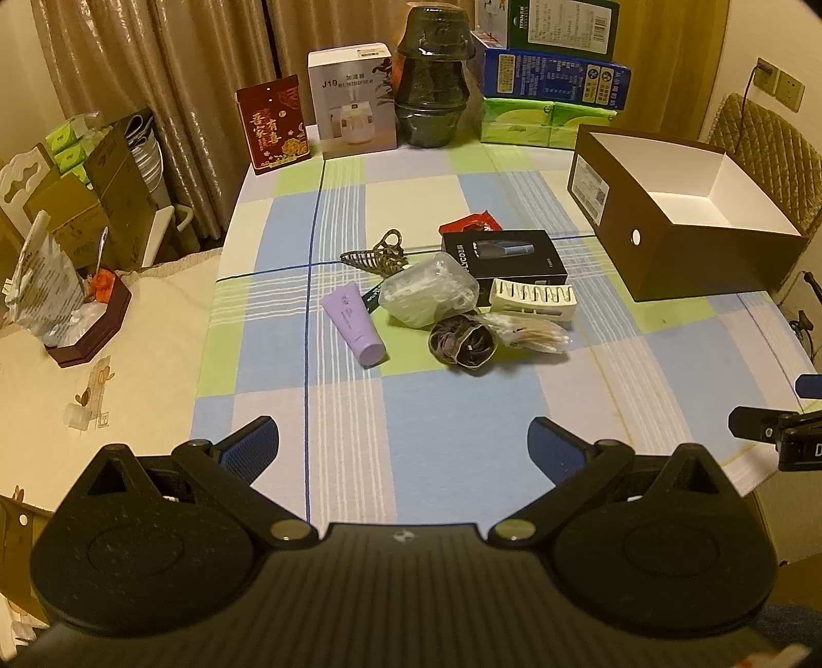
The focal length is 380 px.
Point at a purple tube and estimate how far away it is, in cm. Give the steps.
Position in the image: (343, 304)
Edge pixels: (341, 334), (370, 319)
Span in pixels = √((370 − 341)² + (334 − 319)²) = 33 px
Actual span ≈ 3.3 cm
Depth = focal length × actual span ÷ span in pixels = 380 × 3.3 ÷ 33 = 38.0 cm
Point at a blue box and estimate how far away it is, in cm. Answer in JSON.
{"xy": [503, 73], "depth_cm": 52.5}
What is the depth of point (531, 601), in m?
0.043
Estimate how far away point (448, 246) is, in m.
0.406
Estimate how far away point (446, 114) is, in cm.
56.6
